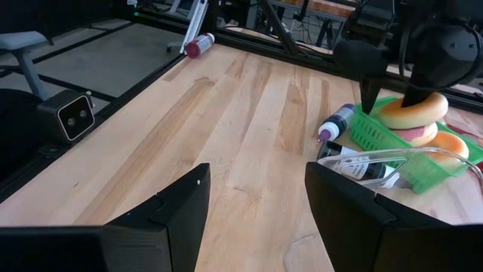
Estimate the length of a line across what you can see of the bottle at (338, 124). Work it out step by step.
Actual size ≈ 3.1 cm
Edges: (329, 116), (344, 130)
Size in the image = √((344 - 329)² + (130 - 116)²) = 21 px
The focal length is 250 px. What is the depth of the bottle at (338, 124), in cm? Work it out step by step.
Depth = focal length · actual size / size in the image = 250 · 3.1 / 21 = 36.9 cm
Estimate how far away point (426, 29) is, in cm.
27.1
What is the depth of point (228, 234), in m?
0.243
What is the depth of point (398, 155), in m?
0.313
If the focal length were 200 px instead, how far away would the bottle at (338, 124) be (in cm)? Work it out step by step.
Depth = focal length · actual size / size in the image = 200 · 3.1 / 21 = 29.5 cm
